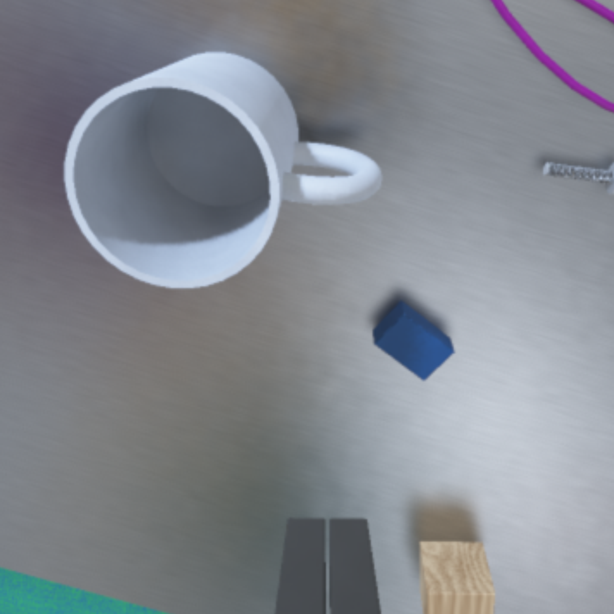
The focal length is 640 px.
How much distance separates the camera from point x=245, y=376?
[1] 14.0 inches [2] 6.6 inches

[1]

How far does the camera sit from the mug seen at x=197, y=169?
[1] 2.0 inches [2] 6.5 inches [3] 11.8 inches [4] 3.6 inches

[3]

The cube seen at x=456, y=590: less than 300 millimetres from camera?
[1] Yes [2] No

[2]

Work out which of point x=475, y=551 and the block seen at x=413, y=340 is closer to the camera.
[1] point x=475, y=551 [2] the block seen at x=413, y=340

[2]

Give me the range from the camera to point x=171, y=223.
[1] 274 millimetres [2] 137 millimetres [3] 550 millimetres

[1]

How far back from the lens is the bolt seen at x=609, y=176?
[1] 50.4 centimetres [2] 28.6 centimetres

[2]

